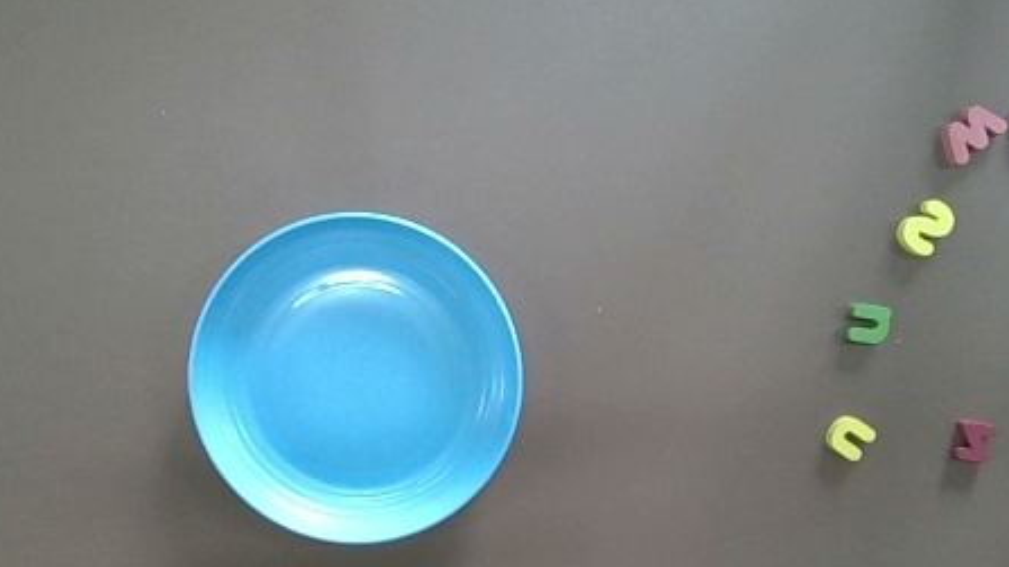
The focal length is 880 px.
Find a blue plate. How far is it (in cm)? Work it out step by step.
Location: (353, 349)
Opposite edges: (190, 378), (522, 378)
Size in pixels = 522 - 190 = 332 px
Actual size ≈ 19.6 cm
Depth = focal length × actual size / size in pixels = 880 × 19.6 / 332 = 52.0 cm
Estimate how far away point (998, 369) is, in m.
0.54
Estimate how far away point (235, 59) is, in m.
0.51
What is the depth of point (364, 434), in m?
0.54
